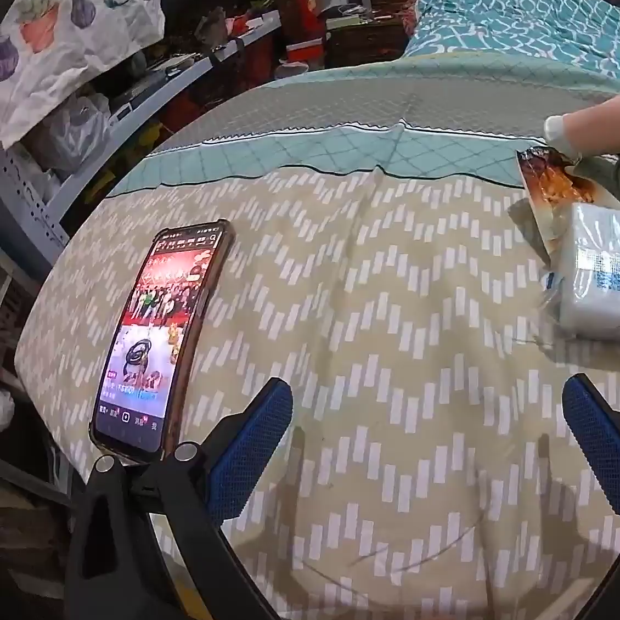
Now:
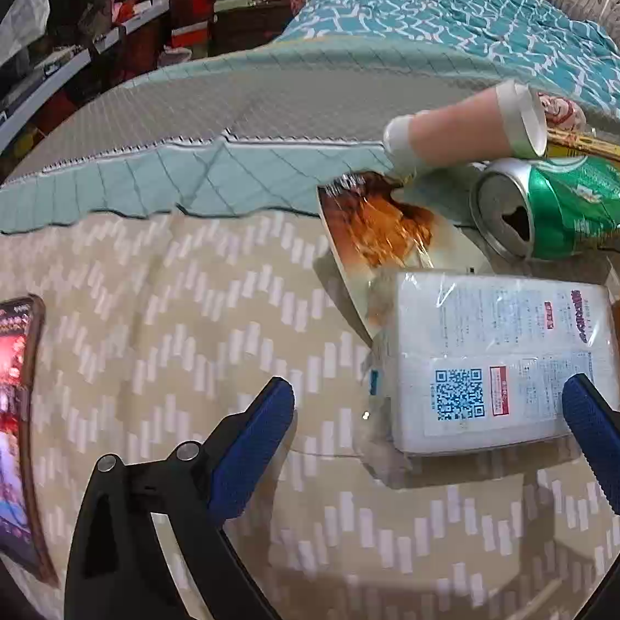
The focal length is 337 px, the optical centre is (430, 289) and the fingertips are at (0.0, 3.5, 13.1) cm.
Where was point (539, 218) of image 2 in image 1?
out of view
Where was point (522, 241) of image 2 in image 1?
out of view
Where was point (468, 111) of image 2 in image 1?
[606, 110]
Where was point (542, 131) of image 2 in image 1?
out of view
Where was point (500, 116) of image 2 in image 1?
out of view
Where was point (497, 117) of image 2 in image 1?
out of view
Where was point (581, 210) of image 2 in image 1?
out of view
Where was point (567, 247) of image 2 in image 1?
out of view
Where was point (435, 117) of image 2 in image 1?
[582, 115]
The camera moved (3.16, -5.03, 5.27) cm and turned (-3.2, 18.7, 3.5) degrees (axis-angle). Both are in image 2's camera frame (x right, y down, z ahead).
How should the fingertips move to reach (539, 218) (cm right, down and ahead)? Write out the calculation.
In image 1: out of view, so can't triangulate
Estimated depth ~ 15.5 cm
Right of the camera ~ 5.3 cm
Down from the camera ~ -3.4 cm
From the fingertips = (right, down, depth) - fingertips = (5.3, -3.4, 15.5) - (0.0, 3.5, 13.1) = (5.3, -6.9, 2.4) cm
Is that point where the fingertips would close? no
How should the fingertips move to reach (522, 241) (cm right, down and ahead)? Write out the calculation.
In image 1: out of view, so can't triangulate
Estimated depth ~ 17.2 cm
Right of the camera = (x - centre x) * depth / focal length = (522 - 430) * 17.2 / 337 = 4.7 cm
Down from the camera = (y - centre y) * depth / focal length = (241 - 289) * 17.2 / 337 = -2.4 cm
From the fingertips = (right, down, depth) - fingertips = (4.7, -2.4, 17.2) - (0.0, 3.5, 13.1) = (4.7, -5.9, 4.1) cm
Is that point where the fingertips would close? no
